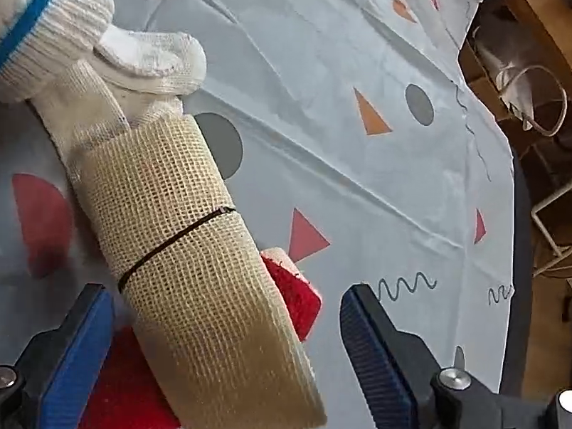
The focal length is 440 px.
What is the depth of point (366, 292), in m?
0.107
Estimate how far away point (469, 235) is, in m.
0.278
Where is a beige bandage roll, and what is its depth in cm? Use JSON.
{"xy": [222, 348], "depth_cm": 11.1}
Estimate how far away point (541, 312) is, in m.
1.394
